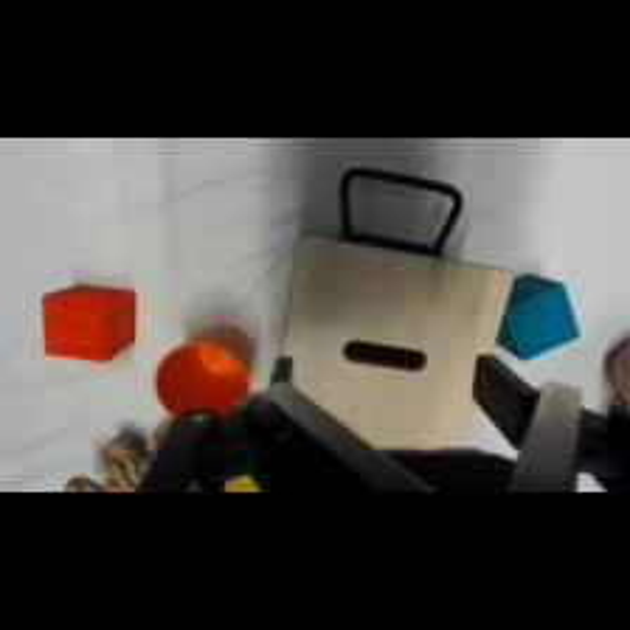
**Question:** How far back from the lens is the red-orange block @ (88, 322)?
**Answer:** approximately 298 millimeters

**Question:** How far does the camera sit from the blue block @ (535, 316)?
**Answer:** approximately 306 millimeters

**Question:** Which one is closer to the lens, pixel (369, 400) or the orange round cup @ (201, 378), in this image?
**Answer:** pixel (369, 400)

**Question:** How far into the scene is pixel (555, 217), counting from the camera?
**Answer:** approximately 334 millimeters

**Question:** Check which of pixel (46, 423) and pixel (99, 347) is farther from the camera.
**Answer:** pixel (46, 423)

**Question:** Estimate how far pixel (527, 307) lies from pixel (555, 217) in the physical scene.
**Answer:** approximately 105 millimeters

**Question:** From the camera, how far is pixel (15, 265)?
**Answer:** approximately 330 millimeters

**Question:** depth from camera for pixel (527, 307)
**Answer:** approximately 304 millimeters

